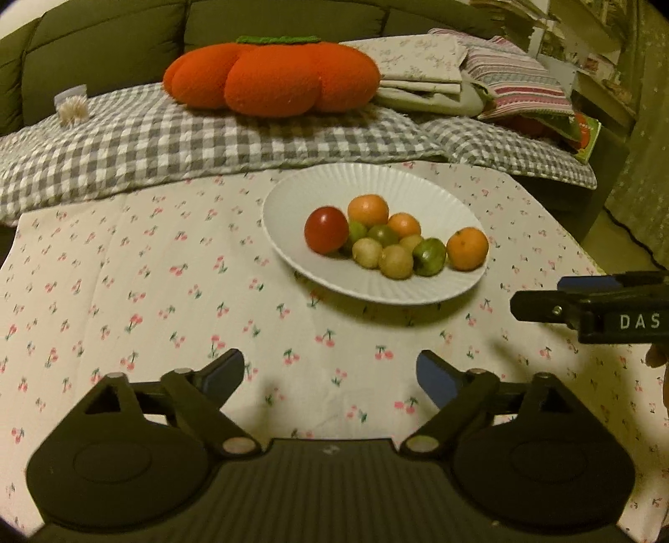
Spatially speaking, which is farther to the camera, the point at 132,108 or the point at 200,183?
the point at 132,108

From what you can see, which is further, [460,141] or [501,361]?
[460,141]

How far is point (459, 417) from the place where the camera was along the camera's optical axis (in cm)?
7.0

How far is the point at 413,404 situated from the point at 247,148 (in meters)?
0.35

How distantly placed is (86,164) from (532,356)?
0.56 meters

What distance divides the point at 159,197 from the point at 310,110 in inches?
9.72

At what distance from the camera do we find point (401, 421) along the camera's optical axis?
0.18 m

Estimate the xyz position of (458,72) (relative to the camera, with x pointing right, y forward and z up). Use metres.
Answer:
(0.271, 0.509, 0.441)

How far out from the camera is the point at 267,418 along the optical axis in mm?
178

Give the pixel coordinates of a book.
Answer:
(586, 136)

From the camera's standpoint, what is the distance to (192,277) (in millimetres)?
252

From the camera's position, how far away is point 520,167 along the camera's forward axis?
515mm

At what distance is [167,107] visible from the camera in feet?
1.32

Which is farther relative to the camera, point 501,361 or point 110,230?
point 110,230

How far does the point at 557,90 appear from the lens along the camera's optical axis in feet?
1.70

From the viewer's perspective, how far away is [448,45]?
53.3cm

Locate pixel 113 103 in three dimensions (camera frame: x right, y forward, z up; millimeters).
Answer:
(-492, 491, 403)

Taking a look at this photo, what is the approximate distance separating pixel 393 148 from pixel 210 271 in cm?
32.3
